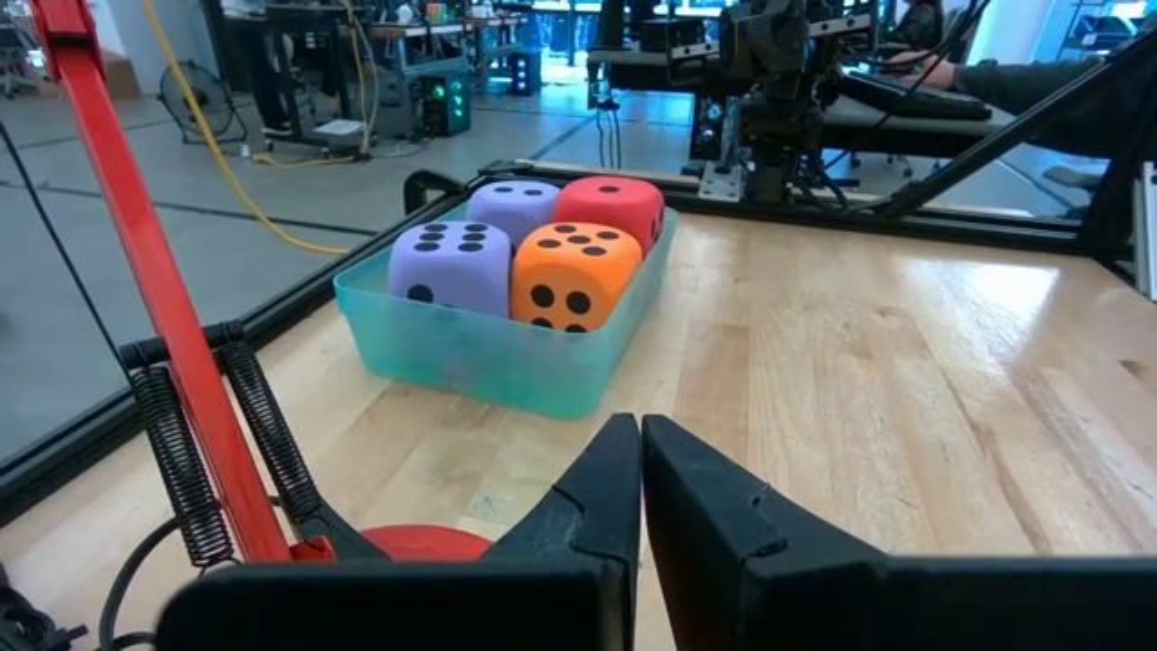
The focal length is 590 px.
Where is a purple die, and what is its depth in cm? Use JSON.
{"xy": [512, 205], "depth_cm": 46.9}
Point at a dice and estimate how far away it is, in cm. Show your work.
Position in the image: (575, 259)
Opposite edges: (513, 264), (627, 286)
Apparent span = √((627 - 513)² + (286 - 264)²) = 116 px
Physical span ≈ 7.6 cm
Depth = focal length · physical span / apparent span = 590 · 7.6 / 116 = 38.7 cm
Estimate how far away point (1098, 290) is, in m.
0.561
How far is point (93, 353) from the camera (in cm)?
185.1
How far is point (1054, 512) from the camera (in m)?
0.306
